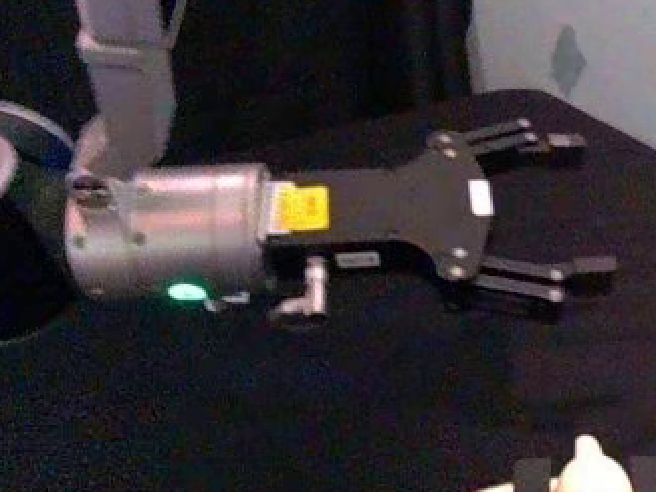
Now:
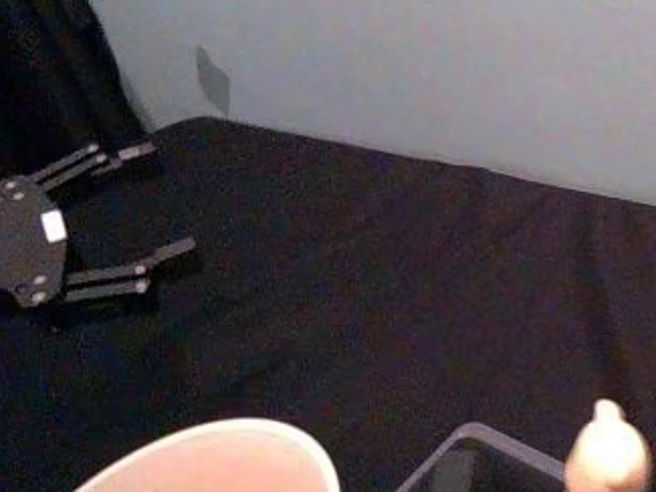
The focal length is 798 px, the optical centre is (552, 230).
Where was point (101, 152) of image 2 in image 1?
[531, 130]
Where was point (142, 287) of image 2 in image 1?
[556, 296]
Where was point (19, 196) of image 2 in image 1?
[451, 153]
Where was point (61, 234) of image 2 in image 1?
[487, 210]
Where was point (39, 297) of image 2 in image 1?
[457, 272]
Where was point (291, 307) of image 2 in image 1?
[627, 337]
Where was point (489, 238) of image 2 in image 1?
out of view
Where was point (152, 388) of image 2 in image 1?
[471, 370]
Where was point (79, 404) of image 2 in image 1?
[397, 358]
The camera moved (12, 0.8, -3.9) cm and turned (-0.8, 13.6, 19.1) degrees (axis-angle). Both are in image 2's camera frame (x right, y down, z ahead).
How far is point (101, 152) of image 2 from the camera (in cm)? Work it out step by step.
Match in image 1: (531, 130)
Lens distortion: small
Without the rotation = (531, 130) rotated by (0.8, -13.6, -19.1) degrees = (304, 160)
Disparity in x = 304 - 101 = 203 px
Pixels from centre = 304 - 552 = -248 px
Depth = (focal length * move right - pixels from centre * move ahead) / disparity = (798 * 12 - (-248) * (-3.9)) / 203 = (9576 - 967.2) / 203 = 8608.8 / 203 = 42.4 cm
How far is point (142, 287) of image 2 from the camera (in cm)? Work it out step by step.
Match in image 1: (556, 296)
Lens distortion: small
Without the rotation = (556, 296) rotated by (0.8, -13.6, -19.1) degrees = (387, 313)
Disparity in x = 387 - 142 = 245 px
Pixels from centre = 387 - 552 = -165 px
Depth = (focal length * move right - pixels from centre * move ahead) / disparity = (798 * 12 - (-165) * (-3.9)) / 245 = (9576 - 643.5) / 245 = 8932.5 / 245 = 36.5 cm
